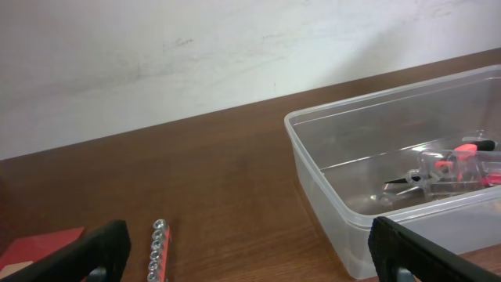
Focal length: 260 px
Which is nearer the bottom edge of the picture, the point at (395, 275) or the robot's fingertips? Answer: The point at (395, 275) is nearer the bottom of the picture than the robot's fingertips.
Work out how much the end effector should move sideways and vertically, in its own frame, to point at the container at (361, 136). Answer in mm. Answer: Go 154 mm right and 78 mm down.
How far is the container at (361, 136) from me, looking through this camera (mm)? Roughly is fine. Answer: It's roughly 354 mm from the lens.
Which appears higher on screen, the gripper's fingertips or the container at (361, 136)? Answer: The container at (361, 136) is higher in the image.
